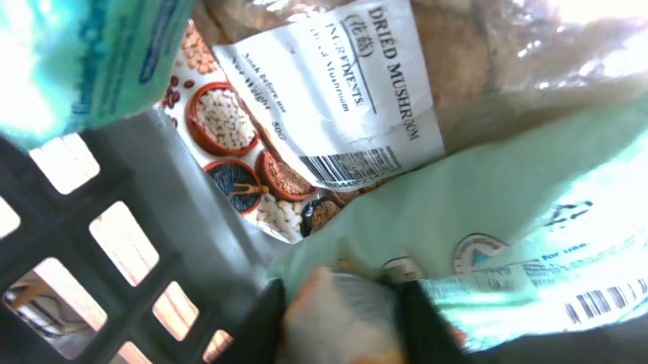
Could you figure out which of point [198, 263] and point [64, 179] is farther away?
point [198, 263]
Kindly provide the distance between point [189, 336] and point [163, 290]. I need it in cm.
2.2
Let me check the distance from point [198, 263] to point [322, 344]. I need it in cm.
7.3
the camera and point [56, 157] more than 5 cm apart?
Yes.
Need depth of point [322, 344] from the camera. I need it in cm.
6.7
